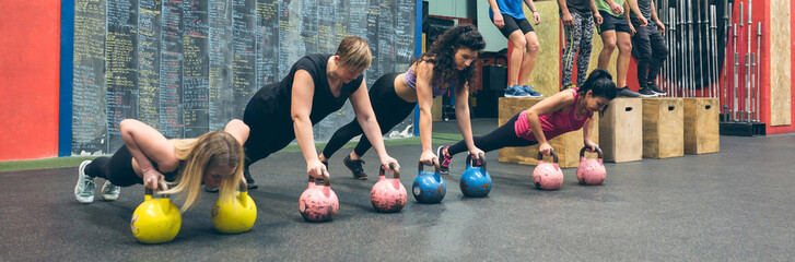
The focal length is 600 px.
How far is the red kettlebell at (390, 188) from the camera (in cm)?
264.1
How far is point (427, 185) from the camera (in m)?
2.895
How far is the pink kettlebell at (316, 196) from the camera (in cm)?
243.8
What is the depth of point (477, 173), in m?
3.102
